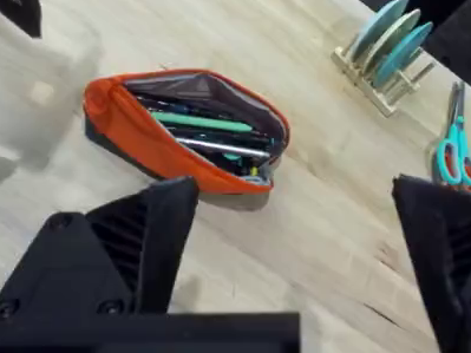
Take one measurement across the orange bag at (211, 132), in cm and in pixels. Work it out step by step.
Physical size ≈ 22.0 cm
Edges: (83, 96), (281, 152)
Apparent size = sqrt((281 - 83)^2 + (152 - 96)^2) = 206 px
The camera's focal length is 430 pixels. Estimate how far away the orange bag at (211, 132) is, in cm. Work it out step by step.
Depth = focal length * physical size / apparent size = 430 * 22.0 / 206 = 45.9 cm
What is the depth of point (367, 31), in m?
0.57
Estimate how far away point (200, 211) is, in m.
0.51
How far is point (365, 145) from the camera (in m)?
0.62
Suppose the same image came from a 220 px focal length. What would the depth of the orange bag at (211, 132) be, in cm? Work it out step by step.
Depth = focal length * physical size / apparent size = 220 * 22.0 / 206 = 23.5 cm
